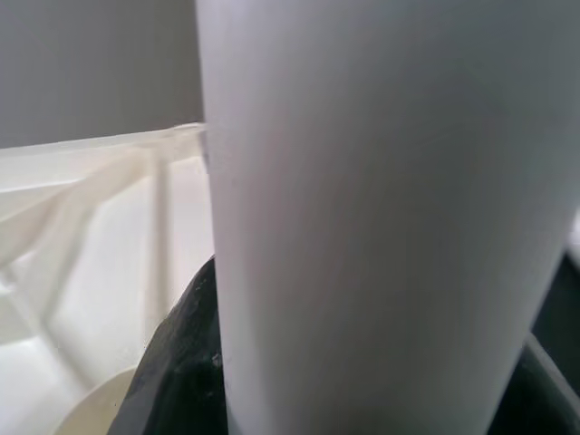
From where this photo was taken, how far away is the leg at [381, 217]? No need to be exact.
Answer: 2 inches
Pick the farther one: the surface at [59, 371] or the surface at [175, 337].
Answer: the surface at [59, 371]
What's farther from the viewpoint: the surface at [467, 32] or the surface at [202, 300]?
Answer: the surface at [202, 300]
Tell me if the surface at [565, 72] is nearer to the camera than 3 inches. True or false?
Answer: true
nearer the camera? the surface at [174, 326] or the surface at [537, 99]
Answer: the surface at [537, 99]
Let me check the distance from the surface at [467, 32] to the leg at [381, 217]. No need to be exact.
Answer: 1 inch
